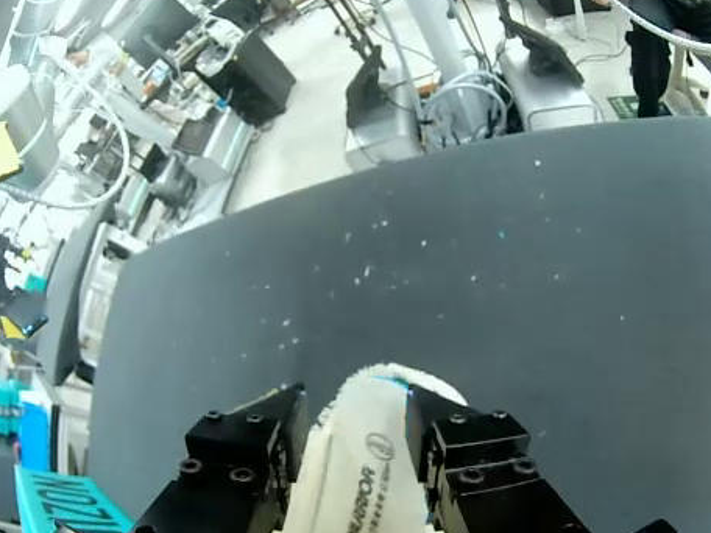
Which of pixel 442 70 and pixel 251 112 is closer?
pixel 442 70

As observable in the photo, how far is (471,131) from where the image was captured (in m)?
0.951

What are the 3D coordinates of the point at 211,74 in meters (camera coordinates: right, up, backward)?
(-0.885, 1.189, -1.640)

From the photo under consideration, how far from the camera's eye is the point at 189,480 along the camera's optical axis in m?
0.061

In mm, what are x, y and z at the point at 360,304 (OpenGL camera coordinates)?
(4, -27, -229)

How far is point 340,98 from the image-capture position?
1.719 m

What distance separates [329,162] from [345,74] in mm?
823

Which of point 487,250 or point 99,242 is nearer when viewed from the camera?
point 487,250

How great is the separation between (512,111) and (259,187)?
4.306 feet

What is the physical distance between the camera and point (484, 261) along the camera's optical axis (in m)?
0.197

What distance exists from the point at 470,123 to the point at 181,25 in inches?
69.93

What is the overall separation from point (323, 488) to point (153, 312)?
36.5 cm

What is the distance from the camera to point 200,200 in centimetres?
185.5

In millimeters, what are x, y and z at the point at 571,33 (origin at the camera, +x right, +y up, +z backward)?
(1154, 1258, -1144)

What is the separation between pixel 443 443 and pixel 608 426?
128 mm

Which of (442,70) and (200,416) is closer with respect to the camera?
(200,416)

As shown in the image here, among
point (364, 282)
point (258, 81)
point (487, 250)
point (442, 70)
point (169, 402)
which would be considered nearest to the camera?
point (487, 250)

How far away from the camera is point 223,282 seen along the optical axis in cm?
31.9

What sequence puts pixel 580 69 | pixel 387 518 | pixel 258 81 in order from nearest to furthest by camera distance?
pixel 387 518 → pixel 580 69 → pixel 258 81

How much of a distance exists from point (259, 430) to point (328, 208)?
22.9 centimetres

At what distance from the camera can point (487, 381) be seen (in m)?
0.167

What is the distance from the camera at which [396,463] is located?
4.84 inches

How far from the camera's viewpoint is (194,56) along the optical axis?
157.9 cm
